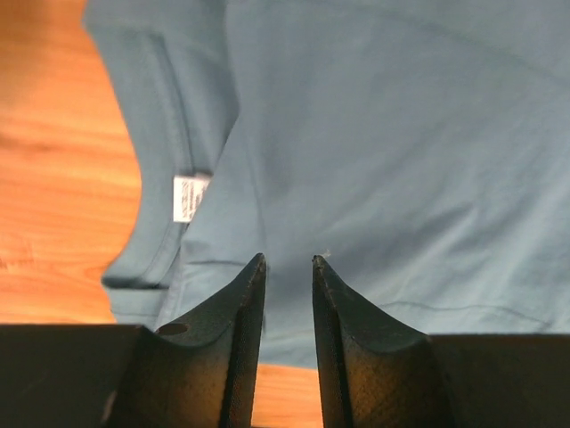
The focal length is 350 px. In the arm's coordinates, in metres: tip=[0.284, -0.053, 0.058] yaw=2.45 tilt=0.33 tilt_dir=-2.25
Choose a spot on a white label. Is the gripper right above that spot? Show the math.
White label: pixel (187, 198)
Spot straight below the gripper: (289, 212)
Offset right in the image ≈ -0.053 m
Offset up in the image ≈ 0.009 m
Image right, in the arm's axes = (cos(yaw), sin(yaw)) = (cos(2.45), sin(2.45)) = (-0.770, 0.638)
Image up, in the arm's axes = (-sin(yaw), cos(yaw)) = (-0.638, -0.770)
Move = offset right * image right + offset up * image up = -0.053 * (-0.770, 0.638) + 0.009 * (-0.638, -0.770) = (0.035, -0.041) m
Goal = tip + move = (0.284, -0.053) + (0.035, -0.041) = (0.319, -0.094) m
Distance to move = sqrt(0.035^2 + (-0.041)^2) = 0.054 m
Lined up (within 0.02 m)? 0.054 >= 0.02, so no
